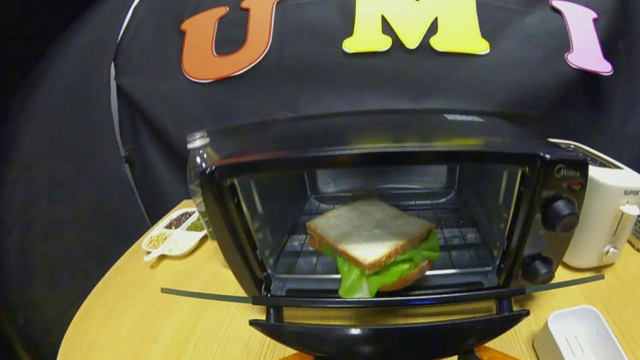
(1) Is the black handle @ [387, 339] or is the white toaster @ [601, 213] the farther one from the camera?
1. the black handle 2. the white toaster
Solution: 2. the white toaster
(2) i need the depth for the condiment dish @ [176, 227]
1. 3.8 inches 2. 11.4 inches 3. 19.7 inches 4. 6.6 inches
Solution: 3. 19.7 inches
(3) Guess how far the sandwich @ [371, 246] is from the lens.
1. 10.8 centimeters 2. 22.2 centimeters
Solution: 2. 22.2 centimeters
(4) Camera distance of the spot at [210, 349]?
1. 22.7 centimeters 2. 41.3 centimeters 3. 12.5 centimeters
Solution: 1. 22.7 centimeters
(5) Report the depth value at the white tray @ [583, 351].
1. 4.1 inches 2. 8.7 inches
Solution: 1. 4.1 inches
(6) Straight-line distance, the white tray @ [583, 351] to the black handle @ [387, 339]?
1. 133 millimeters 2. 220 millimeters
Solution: 2. 220 millimeters
